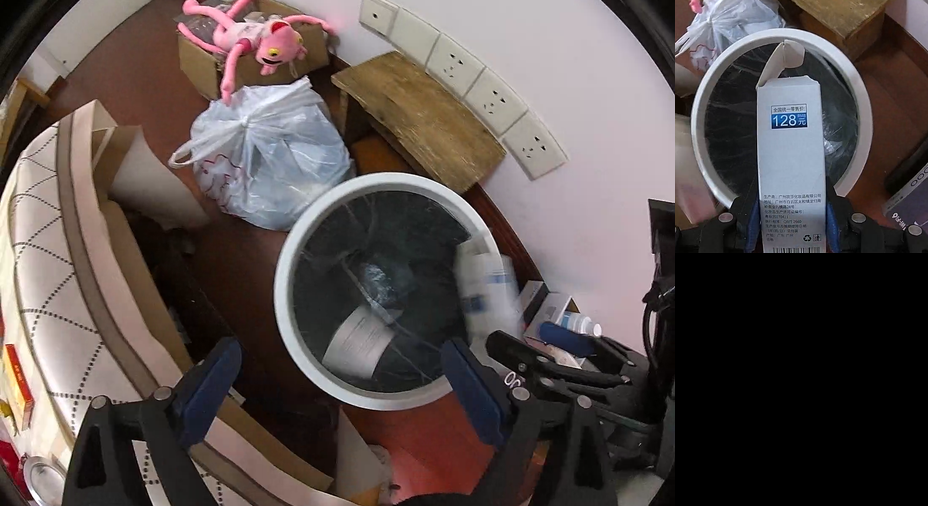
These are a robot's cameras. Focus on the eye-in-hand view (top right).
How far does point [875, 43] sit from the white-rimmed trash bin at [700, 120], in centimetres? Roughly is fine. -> I'd say 43 centimetres.
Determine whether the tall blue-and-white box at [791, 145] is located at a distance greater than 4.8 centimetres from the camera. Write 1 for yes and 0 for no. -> 1
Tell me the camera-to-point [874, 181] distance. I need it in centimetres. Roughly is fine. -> Its depth is about 43 centimetres.
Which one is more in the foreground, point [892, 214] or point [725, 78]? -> Point [725, 78] is the nearer one.
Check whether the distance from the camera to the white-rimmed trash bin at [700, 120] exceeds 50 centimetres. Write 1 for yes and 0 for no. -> 0
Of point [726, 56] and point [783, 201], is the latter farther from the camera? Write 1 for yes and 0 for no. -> 0
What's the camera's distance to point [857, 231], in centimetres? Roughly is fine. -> The camera is 7 centimetres from point [857, 231].
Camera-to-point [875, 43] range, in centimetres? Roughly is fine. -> Point [875, 43] sits about 43 centimetres away.
